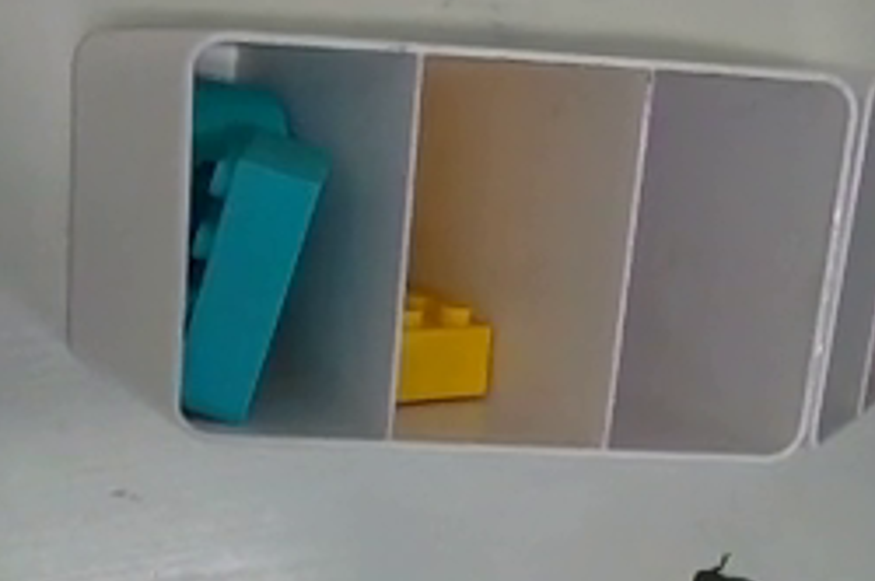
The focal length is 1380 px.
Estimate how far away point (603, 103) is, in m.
0.331
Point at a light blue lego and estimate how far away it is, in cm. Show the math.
Pixel: (257, 197)
Edges: (182, 404), (269, 134)
Apparent span = sqrt((269 - 182)**2 + (404 - 134)**2) = 284 px
Real span ~ 6.7 cm
Depth = focal length * real span / apparent span = 1380 * 6.7 / 284 = 32.6 cm
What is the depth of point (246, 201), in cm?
31.0
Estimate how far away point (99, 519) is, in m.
0.400
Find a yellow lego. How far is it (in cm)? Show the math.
Pixel: (442, 337)
Edges: (441, 400), (449, 302)
Apparent span = sqrt((449 - 441)**2 + (400 - 302)**2) = 98 px
Real span ~ 2.6 cm
Depth = focal length * real span / apparent span = 1380 * 2.6 / 98 = 36.6 cm
